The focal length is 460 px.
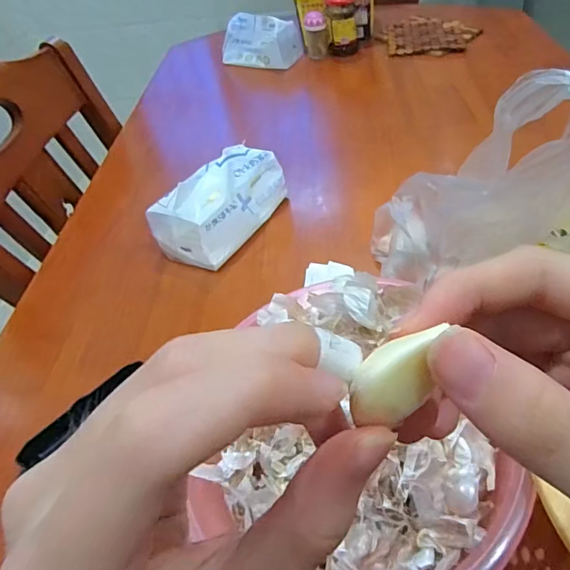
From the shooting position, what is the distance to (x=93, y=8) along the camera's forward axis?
5.832ft

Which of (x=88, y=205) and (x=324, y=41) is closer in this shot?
(x=88, y=205)

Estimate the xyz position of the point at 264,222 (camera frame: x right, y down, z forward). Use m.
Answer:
(-0.022, -0.086, 0.604)

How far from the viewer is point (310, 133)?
748mm

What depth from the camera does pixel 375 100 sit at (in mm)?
803

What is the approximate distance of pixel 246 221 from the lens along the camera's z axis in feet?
1.899

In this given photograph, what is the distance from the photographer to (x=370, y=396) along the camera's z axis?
0.320ft

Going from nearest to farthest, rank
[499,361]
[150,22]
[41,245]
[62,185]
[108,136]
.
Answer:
[499,361], [41,245], [62,185], [108,136], [150,22]

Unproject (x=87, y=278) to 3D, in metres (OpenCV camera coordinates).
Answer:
(-0.225, -0.015, 0.594)

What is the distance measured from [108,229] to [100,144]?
27.9 cm

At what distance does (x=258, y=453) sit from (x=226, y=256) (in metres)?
0.276

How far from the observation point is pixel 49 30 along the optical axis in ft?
5.855

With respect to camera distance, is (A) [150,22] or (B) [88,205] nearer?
(B) [88,205]

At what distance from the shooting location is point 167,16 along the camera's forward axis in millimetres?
1775

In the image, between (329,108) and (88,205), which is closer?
(88,205)

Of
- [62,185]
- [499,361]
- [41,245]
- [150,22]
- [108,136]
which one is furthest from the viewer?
[150,22]

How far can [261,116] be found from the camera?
0.794m

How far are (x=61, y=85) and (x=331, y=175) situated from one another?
1.553ft

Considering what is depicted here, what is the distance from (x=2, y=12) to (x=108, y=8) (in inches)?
13.28

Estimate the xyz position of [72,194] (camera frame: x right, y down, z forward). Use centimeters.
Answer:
(-33.0, -15.3, 79.3)

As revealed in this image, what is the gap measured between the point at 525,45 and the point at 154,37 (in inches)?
58.41

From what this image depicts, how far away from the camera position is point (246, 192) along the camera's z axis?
0.579 m

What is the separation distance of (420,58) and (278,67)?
0.974 feet
